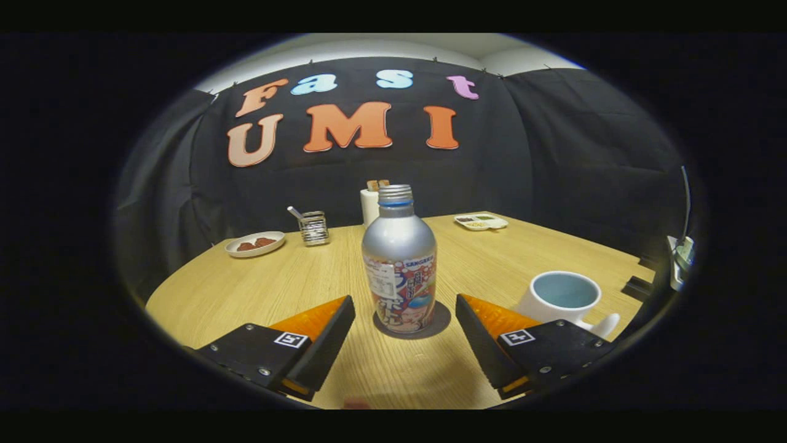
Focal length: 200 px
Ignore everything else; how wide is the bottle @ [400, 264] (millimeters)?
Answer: 62
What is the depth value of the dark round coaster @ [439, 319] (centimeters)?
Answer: 19.6
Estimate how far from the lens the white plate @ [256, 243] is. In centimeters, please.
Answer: 46.9
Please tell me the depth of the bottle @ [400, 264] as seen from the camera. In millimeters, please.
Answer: 156
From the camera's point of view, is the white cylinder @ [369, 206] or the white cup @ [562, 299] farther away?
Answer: white cylinder
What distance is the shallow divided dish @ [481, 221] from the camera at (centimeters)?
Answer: 56.7
